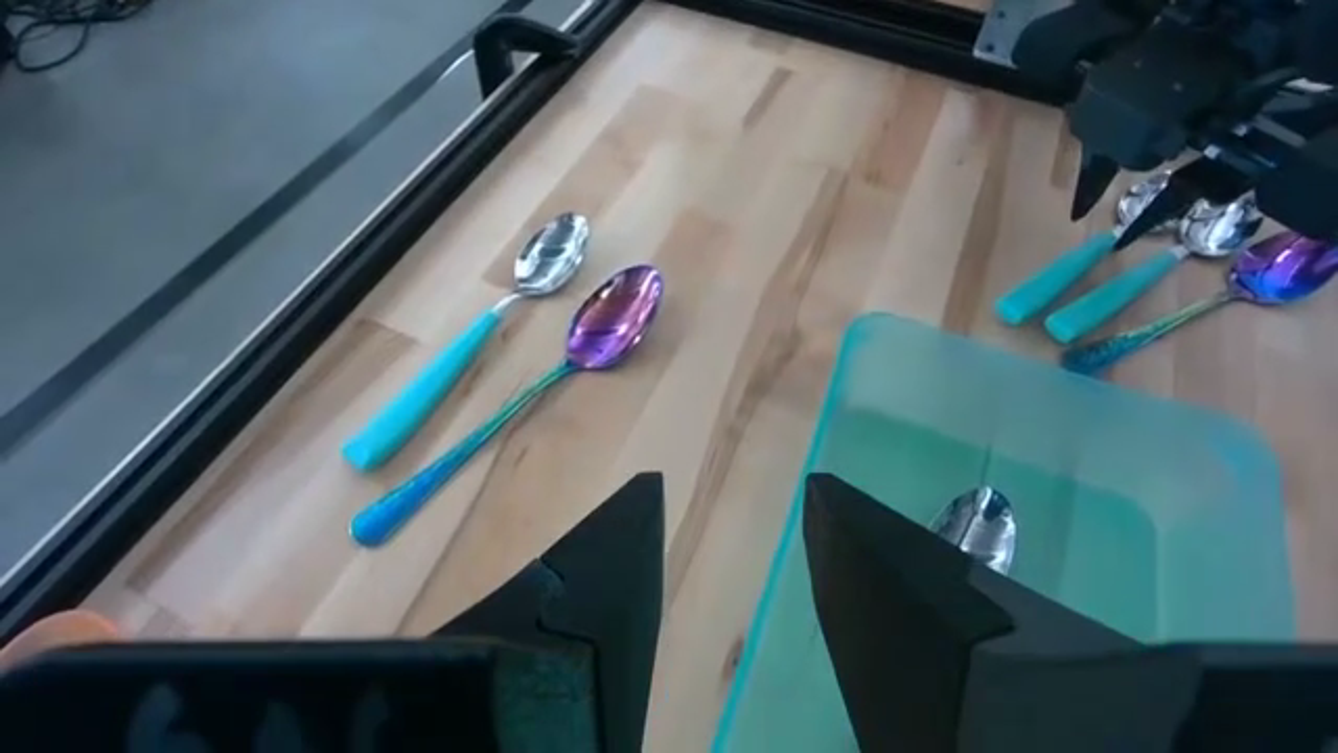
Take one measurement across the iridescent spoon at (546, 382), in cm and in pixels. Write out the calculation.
Actual size ≈ 19.9 cm
Edge pixels: (374, 545), (661, 276)
Apparent size = √((661 − 374)² + (545 − 276)²) = 393 px
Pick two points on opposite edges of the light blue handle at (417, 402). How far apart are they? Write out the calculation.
Actual size ≈ 10.9 cm
Edge pixels: (352, 466), (499, 323)
Apparent size = √((499 − 352)² + (466 − 323)²) = 205 px
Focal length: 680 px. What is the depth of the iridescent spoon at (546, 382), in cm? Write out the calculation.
Depth = focal length × actual size ÷ apparent size = 680 × 19.9 ÷ 393 = 34.4 cm
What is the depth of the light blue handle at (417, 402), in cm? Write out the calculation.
Depth = focal length × actual size ÷ apparent size = 680 × 10.9 ÷ 205 = 36.2 cm
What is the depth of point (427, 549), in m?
0.319
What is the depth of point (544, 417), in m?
0.359
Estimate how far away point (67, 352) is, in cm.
136.9
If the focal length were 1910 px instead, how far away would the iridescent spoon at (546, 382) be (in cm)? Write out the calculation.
Depth = focal length × actual size ÷ apparent size = 1910 × 19.9 ÷ 393 = 96.7 cm
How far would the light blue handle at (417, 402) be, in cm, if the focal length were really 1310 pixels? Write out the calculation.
Depth = focal length × actual size ÷ apparent size = 1310 × 10.9 ÷ 205 = 69.7 cm
